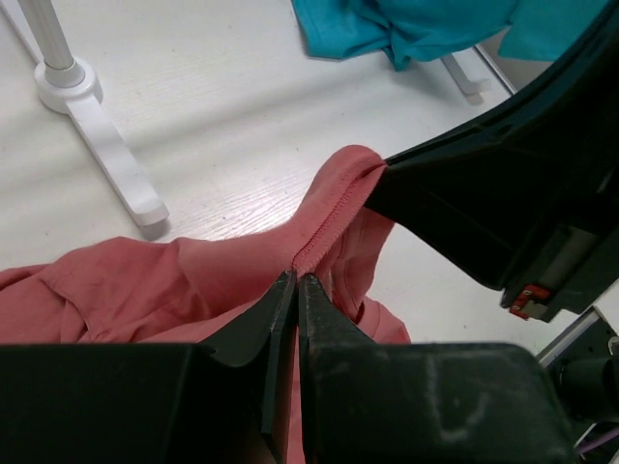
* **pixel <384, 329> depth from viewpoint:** 365 mm
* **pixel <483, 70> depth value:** 571 mm
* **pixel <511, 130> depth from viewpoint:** 122 mm
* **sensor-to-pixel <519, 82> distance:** 612 mm
